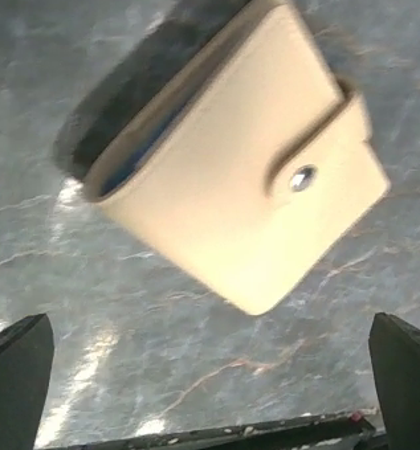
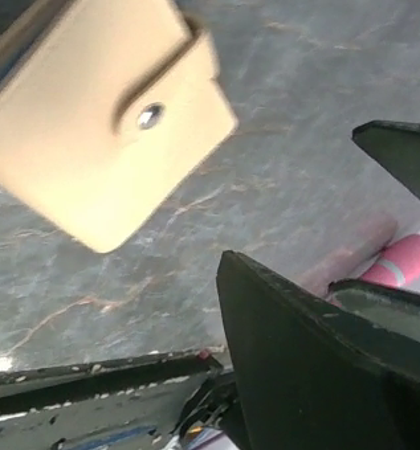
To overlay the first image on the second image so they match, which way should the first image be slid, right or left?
left

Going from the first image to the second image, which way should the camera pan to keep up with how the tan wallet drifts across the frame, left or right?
left

